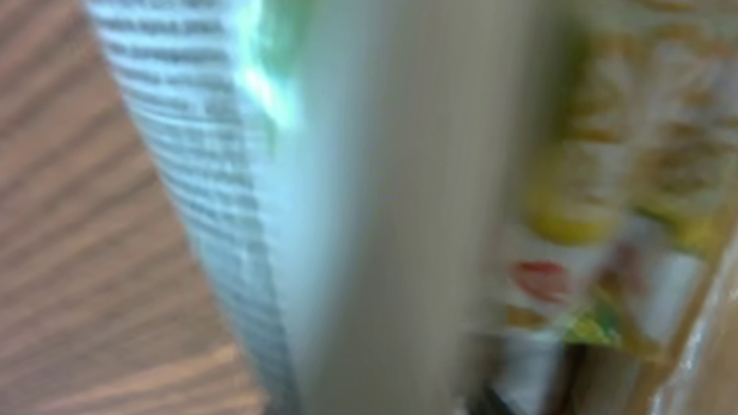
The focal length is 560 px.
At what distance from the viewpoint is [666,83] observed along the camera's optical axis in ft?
0.35

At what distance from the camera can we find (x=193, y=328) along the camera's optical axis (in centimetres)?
16.1

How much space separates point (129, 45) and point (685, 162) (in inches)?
4.88

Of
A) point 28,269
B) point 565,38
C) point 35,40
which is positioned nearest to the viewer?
point 565,38

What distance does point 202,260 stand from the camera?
150 mm

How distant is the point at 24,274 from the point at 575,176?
0.15 m

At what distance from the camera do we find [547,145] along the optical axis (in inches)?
4.52

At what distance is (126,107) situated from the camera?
136mm

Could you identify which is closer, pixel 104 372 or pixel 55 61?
pixel 55 61

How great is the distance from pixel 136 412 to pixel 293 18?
137 mm

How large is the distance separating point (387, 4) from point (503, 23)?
0.02 m

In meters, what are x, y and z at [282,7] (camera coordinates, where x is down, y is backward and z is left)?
(-0.039, -0.110, 0.017)

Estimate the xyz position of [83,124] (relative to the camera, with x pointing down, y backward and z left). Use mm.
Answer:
(-21, -141, 71)

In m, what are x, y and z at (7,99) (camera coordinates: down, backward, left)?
(-0.027, -0.142, 0.090)

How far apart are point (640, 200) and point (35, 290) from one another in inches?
6.52

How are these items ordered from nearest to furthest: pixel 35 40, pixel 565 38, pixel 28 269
pixel 565 38 < pixel 35 40 < pixel 28 269

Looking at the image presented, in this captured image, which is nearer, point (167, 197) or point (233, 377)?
point (167, 197)

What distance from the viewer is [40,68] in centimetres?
13.7

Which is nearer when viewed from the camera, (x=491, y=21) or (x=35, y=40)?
(x=491, y=21)

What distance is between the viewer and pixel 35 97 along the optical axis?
0.460ft

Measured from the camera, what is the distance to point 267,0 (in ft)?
0.36

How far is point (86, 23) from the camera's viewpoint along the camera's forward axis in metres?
0.13

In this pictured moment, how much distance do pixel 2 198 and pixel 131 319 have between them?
4.8 cm
